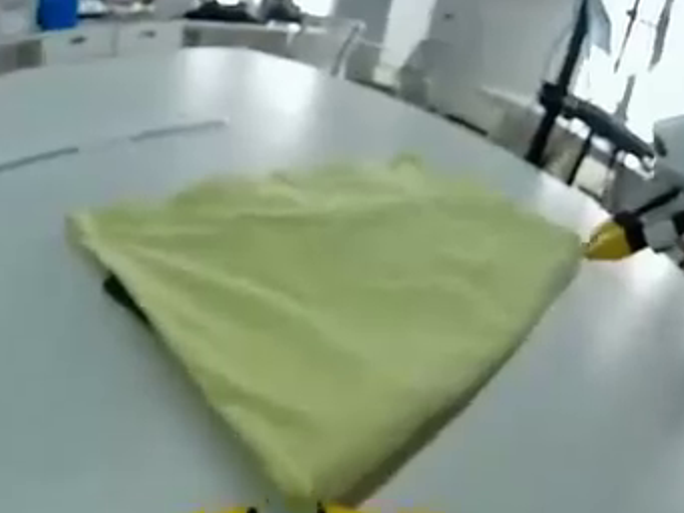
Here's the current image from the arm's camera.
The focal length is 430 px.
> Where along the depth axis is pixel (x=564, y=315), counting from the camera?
27.3 cm
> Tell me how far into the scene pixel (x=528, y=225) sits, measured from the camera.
38.8 cm
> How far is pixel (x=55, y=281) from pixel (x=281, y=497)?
15.4 cm
